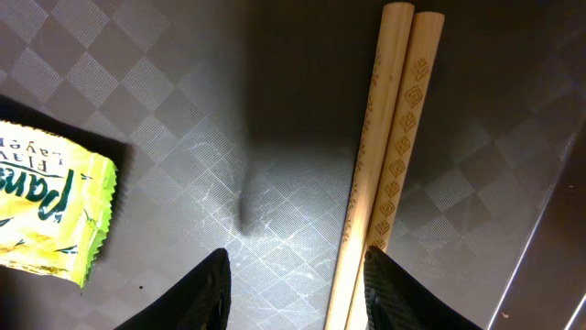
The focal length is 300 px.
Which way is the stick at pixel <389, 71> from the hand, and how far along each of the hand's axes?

Go 1.1in to the right, 2.4in up and 0.6in forward.

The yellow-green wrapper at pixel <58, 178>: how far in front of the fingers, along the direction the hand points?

Close to 0.7in.

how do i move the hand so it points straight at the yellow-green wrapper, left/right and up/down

I'd say 3.2in to the left and 0.9in up.

